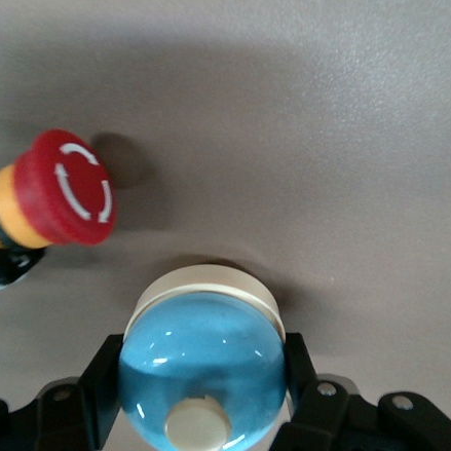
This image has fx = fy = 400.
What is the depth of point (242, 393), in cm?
11.8
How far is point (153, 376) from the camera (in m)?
0.12
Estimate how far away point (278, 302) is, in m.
0.16
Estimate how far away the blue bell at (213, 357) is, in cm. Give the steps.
Actual span: about 5.2 cm
Endpoints: (120, 357), (284, 357)
Apparent span = 284 - 120 = 164 px
Depth = focal length * actual span / apparent span = 400 * 5.2 / 164 = 12.7 cm
